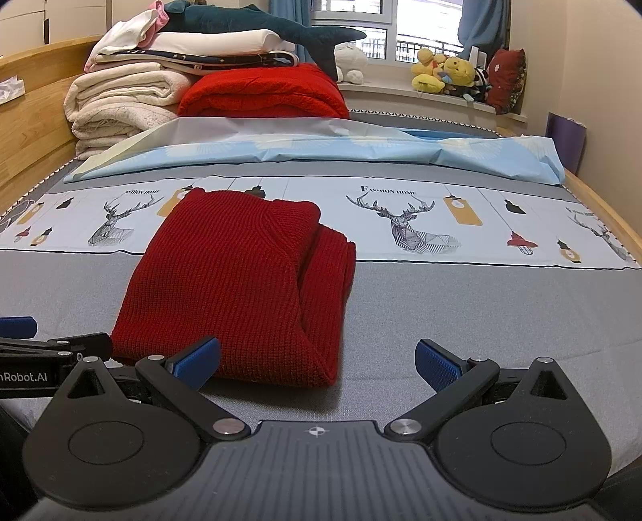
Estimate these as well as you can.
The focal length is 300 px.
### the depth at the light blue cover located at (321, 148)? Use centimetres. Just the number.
79.5

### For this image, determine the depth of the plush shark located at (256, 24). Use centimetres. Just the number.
80.0

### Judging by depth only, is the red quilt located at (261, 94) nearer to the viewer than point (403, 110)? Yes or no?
Yes.

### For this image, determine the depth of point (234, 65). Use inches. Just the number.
32.4

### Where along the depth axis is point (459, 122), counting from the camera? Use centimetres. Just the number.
123.0

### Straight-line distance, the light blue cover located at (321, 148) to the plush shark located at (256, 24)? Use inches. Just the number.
23.6

